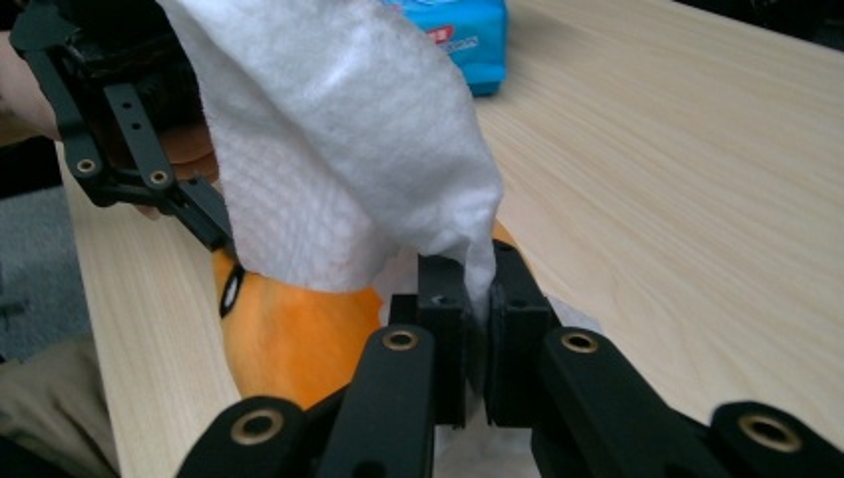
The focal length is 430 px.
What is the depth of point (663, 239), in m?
0.255
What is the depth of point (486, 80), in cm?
34.6
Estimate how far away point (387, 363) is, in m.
0.063
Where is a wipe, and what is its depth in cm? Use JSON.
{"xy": [359, 174], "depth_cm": 8.1}
